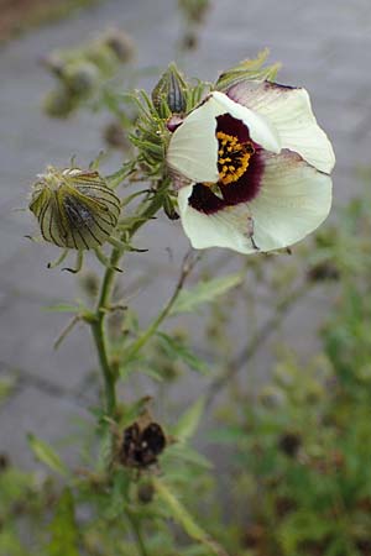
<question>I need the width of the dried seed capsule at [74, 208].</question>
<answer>Roughly 2.0 centimeters.</answer>
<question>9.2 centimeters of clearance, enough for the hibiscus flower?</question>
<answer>Yes.</answer>
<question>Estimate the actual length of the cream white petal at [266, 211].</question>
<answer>Roughly 3.4 centimeters.</answer>
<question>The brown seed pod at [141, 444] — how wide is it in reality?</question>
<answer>Roughly 1.1 centimeters.</answer>
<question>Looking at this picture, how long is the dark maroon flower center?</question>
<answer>Roughly 2.1 centimeters.</answer>
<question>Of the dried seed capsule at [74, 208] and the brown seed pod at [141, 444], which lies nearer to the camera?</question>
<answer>The dried seed capsule.</answer>
